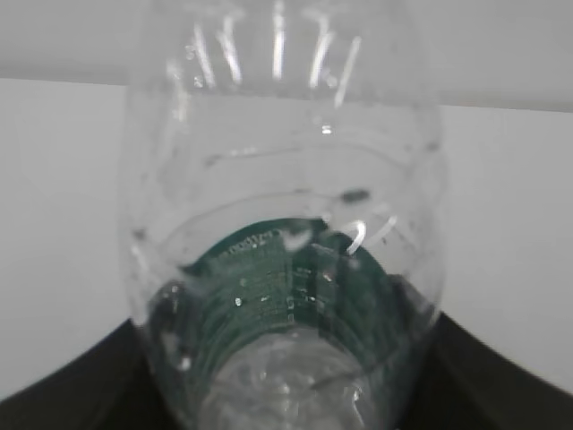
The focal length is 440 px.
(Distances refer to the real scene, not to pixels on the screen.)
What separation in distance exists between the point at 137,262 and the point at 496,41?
0.261 m

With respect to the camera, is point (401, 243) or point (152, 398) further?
point (401, 243)

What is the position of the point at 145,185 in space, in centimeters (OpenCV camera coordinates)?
(-8.2, -0.7, 25.2)

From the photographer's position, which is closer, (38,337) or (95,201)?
(38,337)

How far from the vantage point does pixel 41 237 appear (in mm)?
210

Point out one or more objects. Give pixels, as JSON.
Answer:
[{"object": "bottle", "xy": [286, 243]}]

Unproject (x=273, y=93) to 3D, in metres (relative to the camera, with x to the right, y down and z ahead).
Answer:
(-0.012, -0.080, 0.335)

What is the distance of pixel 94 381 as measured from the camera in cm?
7.1

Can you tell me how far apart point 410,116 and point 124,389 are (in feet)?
0.921

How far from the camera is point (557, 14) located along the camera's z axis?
0.907 feet

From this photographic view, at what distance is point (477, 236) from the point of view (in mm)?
222

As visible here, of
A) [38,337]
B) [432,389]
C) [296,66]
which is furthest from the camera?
[296,66]

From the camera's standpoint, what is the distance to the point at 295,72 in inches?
13.05

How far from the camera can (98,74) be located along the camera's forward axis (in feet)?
1.066

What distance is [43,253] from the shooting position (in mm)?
204

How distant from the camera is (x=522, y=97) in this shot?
1.050 feet

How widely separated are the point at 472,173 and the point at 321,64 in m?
0.137

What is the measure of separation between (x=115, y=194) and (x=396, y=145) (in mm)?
174
